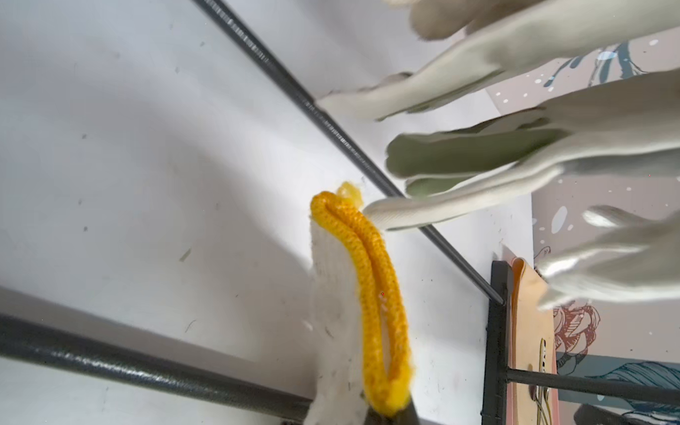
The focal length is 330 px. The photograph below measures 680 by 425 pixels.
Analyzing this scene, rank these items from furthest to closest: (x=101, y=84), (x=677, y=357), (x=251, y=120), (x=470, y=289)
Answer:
(x=677, y=357) > (x=470, y=289) > (x=251, y=120) > (x=101, y=84)

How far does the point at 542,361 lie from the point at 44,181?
73.1cm

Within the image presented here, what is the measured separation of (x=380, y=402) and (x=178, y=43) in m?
0.22

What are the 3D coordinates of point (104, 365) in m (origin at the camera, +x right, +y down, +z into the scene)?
(-0.097, 0.060, 0.155)

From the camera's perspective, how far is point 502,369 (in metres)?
0.43

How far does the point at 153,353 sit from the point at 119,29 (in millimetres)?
157

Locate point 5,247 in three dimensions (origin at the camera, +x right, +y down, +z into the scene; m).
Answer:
(-0.132, 0.013, 0.154)

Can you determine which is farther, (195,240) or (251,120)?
(251,120)

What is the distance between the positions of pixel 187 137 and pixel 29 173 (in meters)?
0.07

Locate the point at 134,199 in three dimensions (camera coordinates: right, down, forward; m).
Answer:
(-0.102, -0.006, 0.186)

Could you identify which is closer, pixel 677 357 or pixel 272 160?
pixel 272 160

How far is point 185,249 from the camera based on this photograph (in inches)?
7.86

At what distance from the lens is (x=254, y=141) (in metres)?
0.24

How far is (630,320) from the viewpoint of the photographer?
575mm

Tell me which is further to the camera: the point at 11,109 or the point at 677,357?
the point at 677,357

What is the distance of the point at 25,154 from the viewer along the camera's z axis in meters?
0.16

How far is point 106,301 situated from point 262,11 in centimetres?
20.4

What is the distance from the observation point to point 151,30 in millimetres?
204

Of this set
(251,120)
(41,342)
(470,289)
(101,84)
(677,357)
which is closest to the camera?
(41,342)

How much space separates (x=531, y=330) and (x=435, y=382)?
331mm

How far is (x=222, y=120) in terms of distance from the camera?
22.5cm

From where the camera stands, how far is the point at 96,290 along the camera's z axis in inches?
6.74

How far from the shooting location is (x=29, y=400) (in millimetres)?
152
